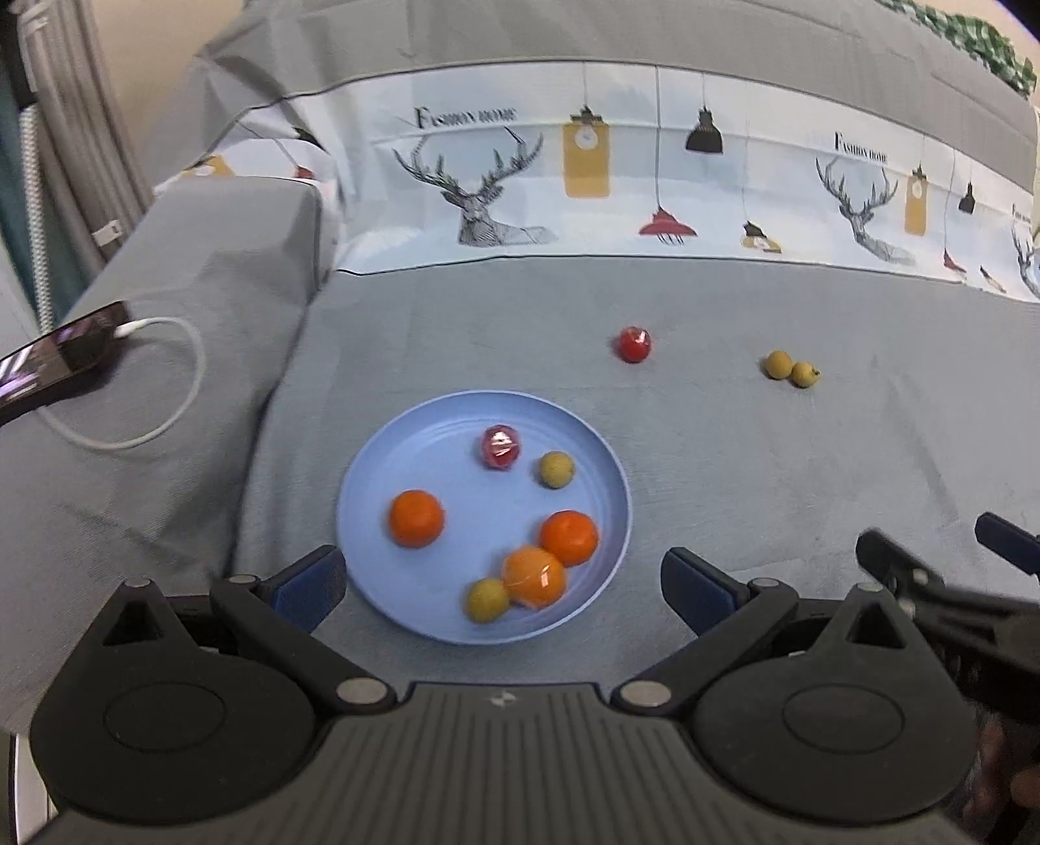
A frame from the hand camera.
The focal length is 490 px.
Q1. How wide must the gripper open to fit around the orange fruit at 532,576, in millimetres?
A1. about 36 millimetres

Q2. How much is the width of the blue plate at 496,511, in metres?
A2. about 0.197 metres

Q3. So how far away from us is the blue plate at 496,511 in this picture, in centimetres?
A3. about 33.7 centimetres

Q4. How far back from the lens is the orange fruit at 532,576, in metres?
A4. about 0.277 metres

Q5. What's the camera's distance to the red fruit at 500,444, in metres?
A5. about 0.345 metres

